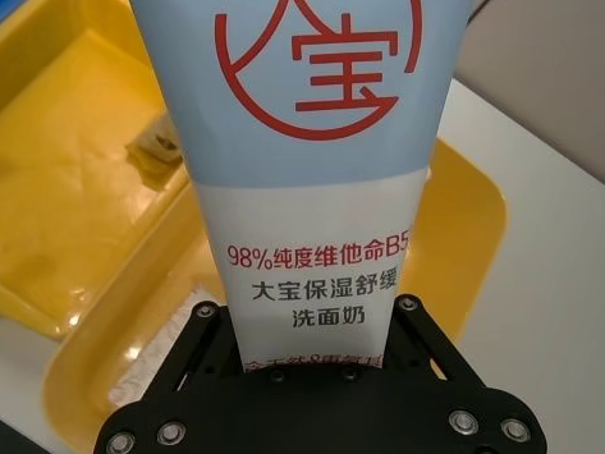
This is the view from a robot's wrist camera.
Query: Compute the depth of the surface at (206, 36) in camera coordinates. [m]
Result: The distance from the camera to the surface at (206, 36) is 0.078 m.
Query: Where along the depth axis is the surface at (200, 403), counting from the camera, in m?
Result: The distance from the camera to the surface at (200, 403) is 0.115 m.
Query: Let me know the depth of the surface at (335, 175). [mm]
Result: The camera is separated from the surface at (335, 175) by 93 mm.
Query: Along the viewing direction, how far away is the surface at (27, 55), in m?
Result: In this image, the depth of the surface at (27, 55) is roughly 0.384 m.
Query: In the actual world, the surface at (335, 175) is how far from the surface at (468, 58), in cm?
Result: Measured in 3D, the distance from the surface at (335, 175) to the surface at (468, 58) is 47.5 cm.
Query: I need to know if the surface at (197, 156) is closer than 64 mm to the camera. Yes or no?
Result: No.
